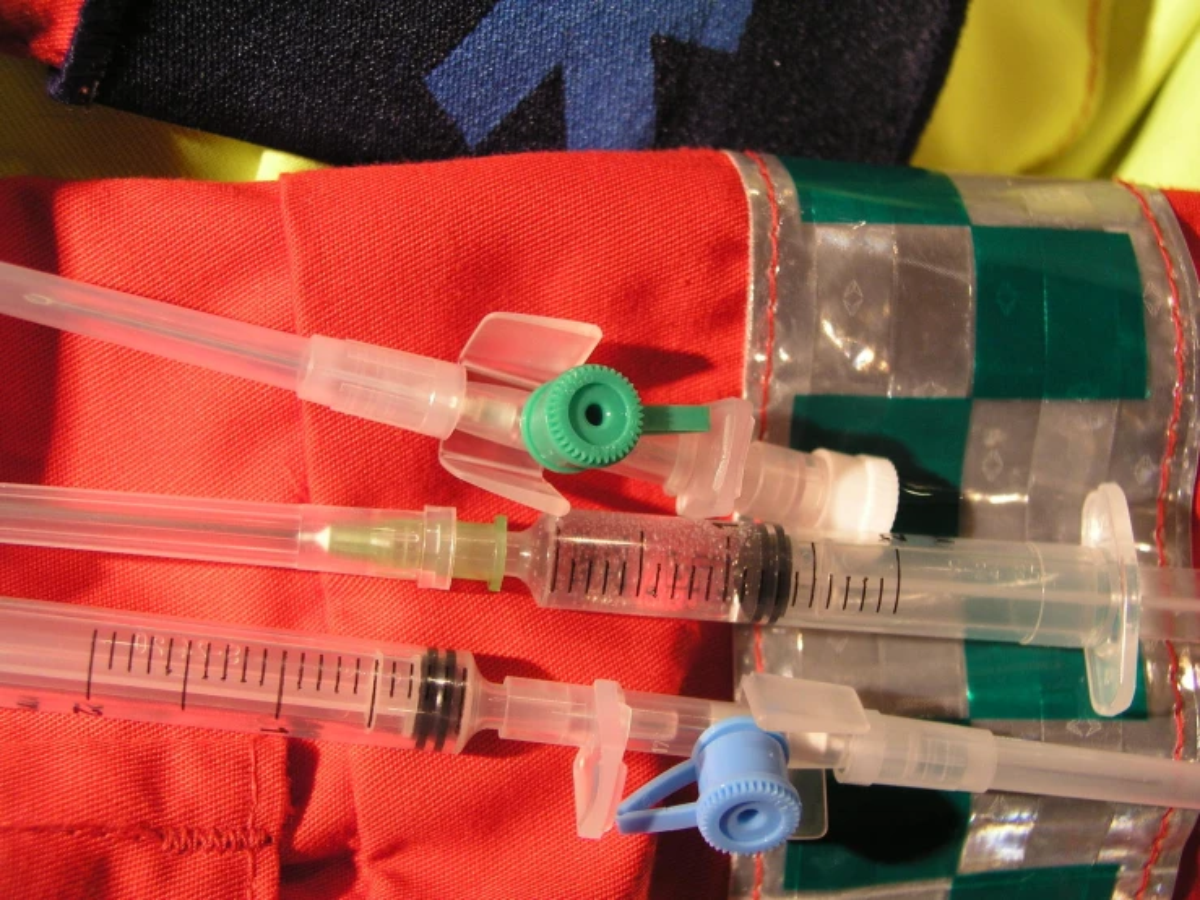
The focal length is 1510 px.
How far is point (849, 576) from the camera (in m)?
0.149
